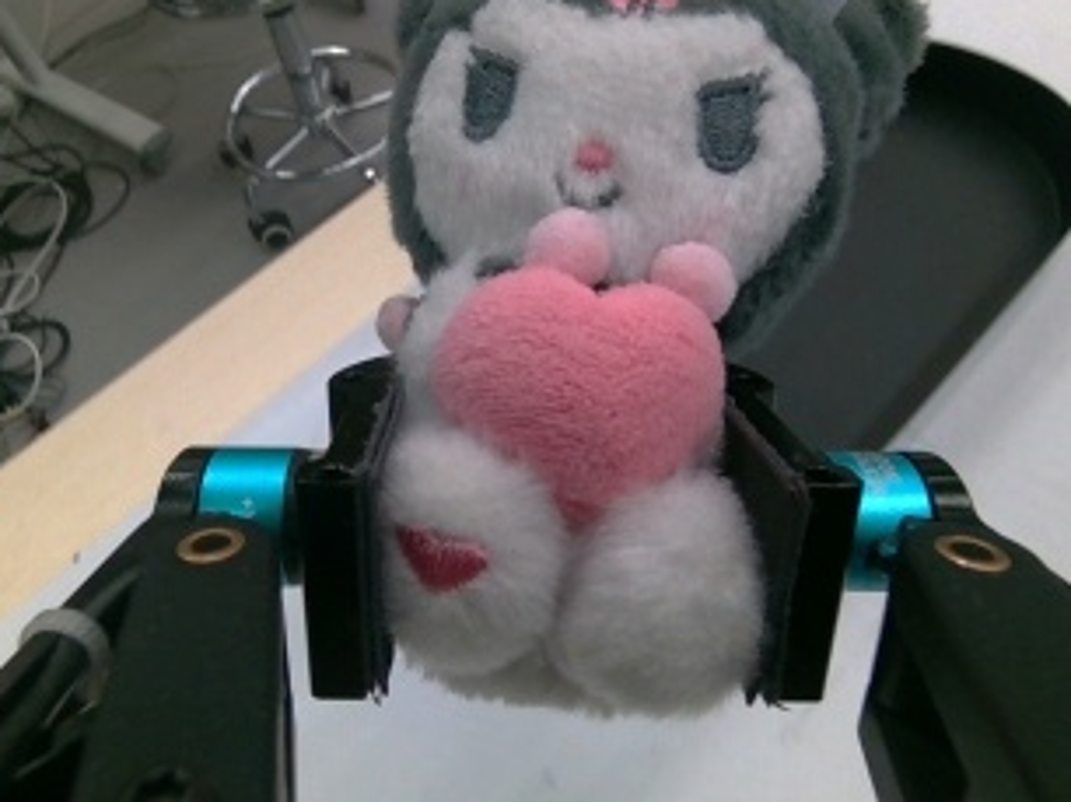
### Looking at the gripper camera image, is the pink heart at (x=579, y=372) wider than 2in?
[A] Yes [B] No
B

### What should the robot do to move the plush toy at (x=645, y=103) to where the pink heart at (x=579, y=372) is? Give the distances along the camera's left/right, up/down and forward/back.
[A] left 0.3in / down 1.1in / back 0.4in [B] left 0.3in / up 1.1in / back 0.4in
A

